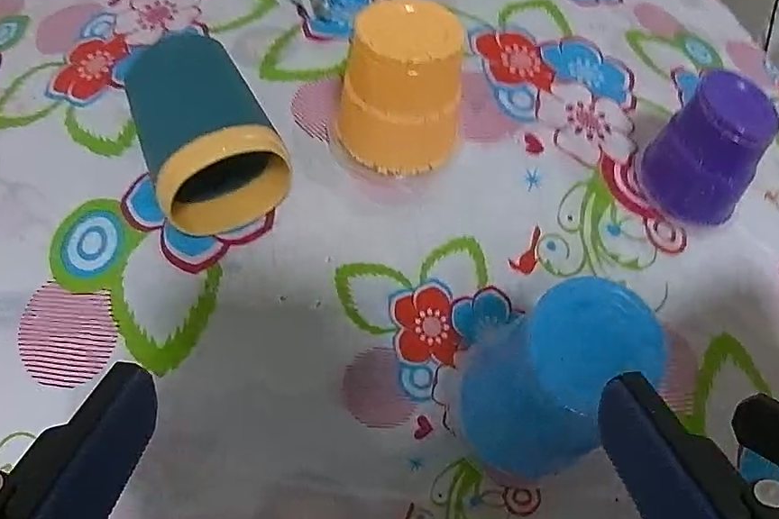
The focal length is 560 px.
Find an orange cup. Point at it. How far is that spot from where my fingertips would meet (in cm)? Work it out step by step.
Where the fingertips would meet: pixel (371, 356), depth: about 13.1 cm
Orange cup: pixel (401, 88), depth: about 25.2 cm
Ahead = object depth - fingertip depth = 25.2 - 13.1 = 12.1 cm
Right of the fingertips: about 1.4 cm
Down from the fingertips: about -9.2 cm
Total distance = sqrt(ahead^2 + right^2 + down^2) = sqrt(12.1^2 + 1.4^2 + (-9.2)^2) = 15.3 cm
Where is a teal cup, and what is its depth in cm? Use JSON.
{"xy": [206, 133], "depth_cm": 24.0}
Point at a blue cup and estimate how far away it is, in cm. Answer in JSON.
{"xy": [562, 377], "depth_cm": 16.1}
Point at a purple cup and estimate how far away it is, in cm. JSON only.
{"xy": [710, 147], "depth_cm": 25.1}
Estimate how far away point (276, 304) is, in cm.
25.7
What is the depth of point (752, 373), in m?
0.24
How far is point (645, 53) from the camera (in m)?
0.39
